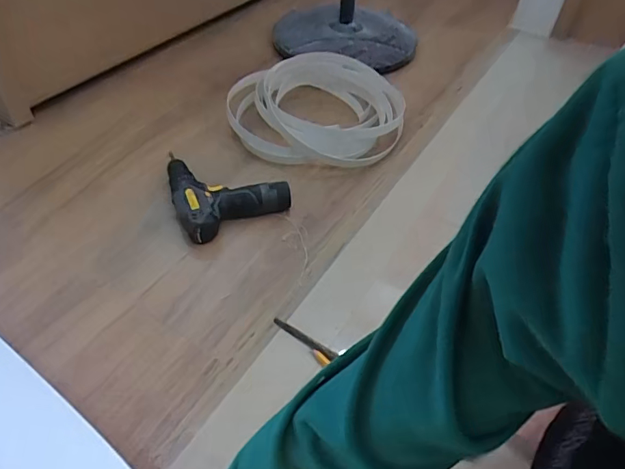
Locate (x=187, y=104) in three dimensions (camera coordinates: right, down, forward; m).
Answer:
(-0.268, -0.278, 1.022)

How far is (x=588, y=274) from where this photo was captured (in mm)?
164

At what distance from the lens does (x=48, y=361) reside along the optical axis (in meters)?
0.608

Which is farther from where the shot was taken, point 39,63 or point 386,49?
point 386,49

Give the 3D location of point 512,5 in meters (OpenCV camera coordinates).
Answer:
(0.624, -0.716, 1.487)

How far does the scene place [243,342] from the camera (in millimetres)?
651

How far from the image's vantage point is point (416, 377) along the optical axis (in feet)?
0.784

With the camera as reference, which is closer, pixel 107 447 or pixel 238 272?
pixel 107 447

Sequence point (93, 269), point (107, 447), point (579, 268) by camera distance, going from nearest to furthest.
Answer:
point (579, 268)
point (107, 447)
point (93, 269)

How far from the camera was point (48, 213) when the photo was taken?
799mm

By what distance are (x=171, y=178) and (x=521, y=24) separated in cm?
107.6

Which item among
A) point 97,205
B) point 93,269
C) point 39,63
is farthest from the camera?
point 39,63

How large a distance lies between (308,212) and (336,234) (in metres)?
0.064

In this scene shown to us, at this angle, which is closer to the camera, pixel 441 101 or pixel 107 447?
pixel 107 447

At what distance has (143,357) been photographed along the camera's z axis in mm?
630

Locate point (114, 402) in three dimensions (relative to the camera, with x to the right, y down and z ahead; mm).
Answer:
(-245, 207, 589)

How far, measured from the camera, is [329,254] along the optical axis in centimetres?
77.5

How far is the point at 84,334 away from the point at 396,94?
778 millimetres

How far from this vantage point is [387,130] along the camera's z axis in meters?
0.910

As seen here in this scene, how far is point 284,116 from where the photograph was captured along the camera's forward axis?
88.9 cm

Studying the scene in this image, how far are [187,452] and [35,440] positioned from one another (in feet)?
0.519

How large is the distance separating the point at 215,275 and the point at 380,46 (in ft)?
2.481

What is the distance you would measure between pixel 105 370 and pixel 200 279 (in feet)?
0.586
